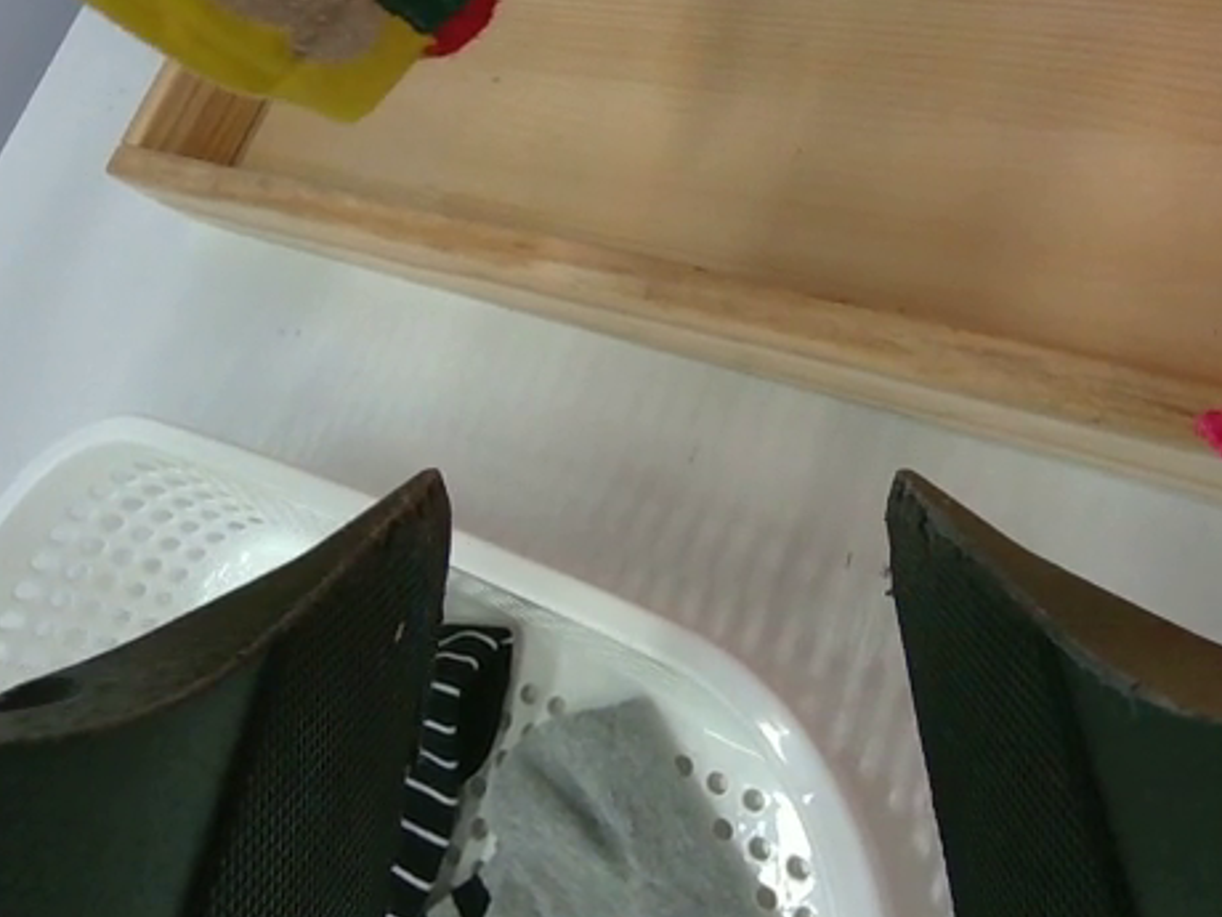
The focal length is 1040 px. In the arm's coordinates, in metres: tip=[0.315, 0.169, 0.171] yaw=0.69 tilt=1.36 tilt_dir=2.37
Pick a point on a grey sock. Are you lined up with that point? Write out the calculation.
Grey sock: pixel (609, 875)
Spot straight below the gripper: (948, 666)
Offset right in the image ≈ -0.096 m
Offset up in the image ≈ -0.049 m
Image right, in the arm's axes = (cos(yaw), sin(yaw)) = (cos(0.69), sin(0.69)) = (0.771, 0.637)
Image up, in the arm's axes = (-sin(yaw), cos(yaw)) = (-0.637, 0.771)
Move = offset right · image right + offset up · image up = -0.096 · (0.771, 0.637) + (-0.049) · (-0.637, 0.771) = (-0.043, -0.099) m
Target = tip + move = (0.315, 0.169) + (-0.043, -0.099) = (0.272, 0.070) m
Distance to move = √((-0.043)² + (-0.099)²) = 0.108 m
Lined up (within 0.02 m)? 0.108 ≥ 0.02, so no
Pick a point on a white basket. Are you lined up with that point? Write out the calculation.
White basket: pixel (136, 522)
Spot straight below the gripper: (948, 666)
Offset right in the image ≈ -0.284 m
Offset up in the image ≈ 0.070 m
Image right, in the arm's axes = (cos(yaw), sin(yaw)) = (cos(0.69), sin(0.69)) = (0.771, 0.637)
Image up, in the arm's axes = (-sin(yaw), cos(yaw)) = (-0.637, 0.771)
Move = offset right · image right + offset up · image up = -0.284 · (0.771, 0.637) + 0.070 · (-0.637, 0.771) = (-0.264, -0.127) m
Target = tip + move = (0.315, 0.169) + (-0.264, -0.127) = (0.051, 0.042) m
Distance to move = √((-0.264)² + (-0.127)²) = 0.293 m
Lined up (within 0.02 m)? 0.293 ≥ 0.02, so no
